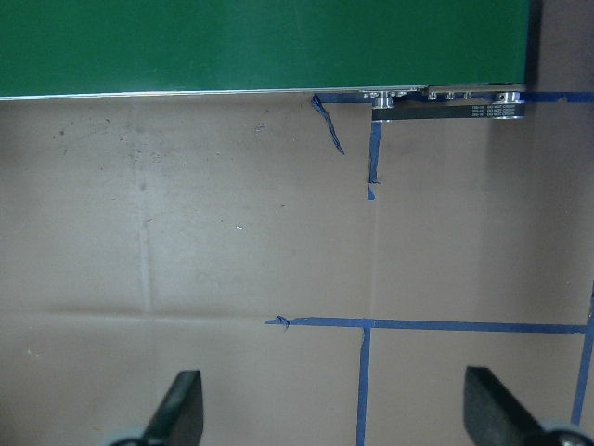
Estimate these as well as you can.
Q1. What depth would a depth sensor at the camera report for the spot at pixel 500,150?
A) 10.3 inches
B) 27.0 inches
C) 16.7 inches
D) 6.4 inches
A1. C

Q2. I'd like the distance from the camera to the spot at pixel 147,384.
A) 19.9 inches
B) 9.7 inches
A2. A

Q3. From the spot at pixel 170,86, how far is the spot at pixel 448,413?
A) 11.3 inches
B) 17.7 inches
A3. B

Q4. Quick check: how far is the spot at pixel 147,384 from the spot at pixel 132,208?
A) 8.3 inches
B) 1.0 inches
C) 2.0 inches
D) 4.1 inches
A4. A

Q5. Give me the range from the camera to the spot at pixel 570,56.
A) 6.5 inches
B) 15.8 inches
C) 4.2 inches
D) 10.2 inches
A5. B

